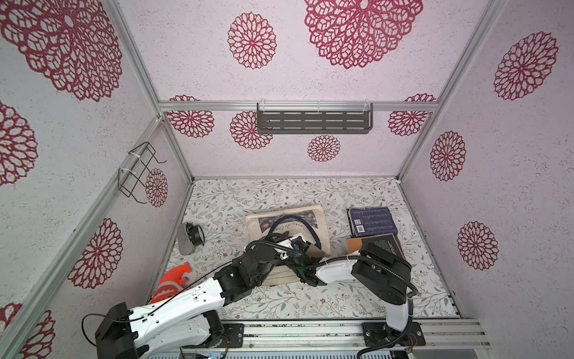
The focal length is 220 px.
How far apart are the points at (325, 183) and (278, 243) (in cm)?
65.6
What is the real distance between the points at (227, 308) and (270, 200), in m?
0.523
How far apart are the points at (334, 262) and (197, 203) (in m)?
0.791
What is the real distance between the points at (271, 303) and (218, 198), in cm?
58.6
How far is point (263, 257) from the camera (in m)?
0.531
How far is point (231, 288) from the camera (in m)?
0.528
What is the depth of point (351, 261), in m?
0.561
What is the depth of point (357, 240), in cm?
92.2
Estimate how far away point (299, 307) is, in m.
0.817
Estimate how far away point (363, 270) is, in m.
0.504
